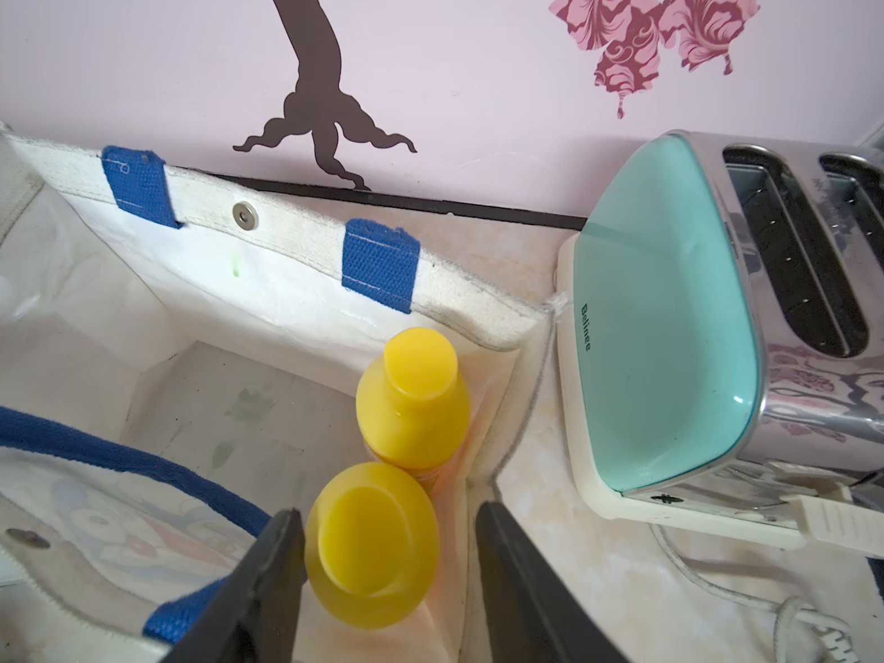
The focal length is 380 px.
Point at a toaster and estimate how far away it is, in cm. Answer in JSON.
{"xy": [749, 269], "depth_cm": 21.5}
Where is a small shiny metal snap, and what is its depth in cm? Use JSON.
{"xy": [245, 216], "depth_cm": 20.2}
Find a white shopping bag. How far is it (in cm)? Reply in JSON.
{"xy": [130, 328], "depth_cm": 31.1}
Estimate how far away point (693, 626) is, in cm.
29.4
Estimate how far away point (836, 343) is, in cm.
21.0
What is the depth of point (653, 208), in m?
0.279
